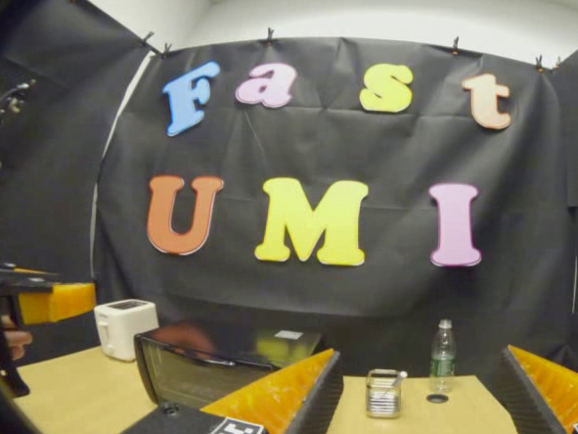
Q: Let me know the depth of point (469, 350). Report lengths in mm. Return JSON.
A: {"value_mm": 781}
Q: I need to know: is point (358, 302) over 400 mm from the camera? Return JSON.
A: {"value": true}
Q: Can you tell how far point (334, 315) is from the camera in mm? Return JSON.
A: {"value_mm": 932}
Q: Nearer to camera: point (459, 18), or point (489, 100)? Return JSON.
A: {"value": "point (489, 100)"}
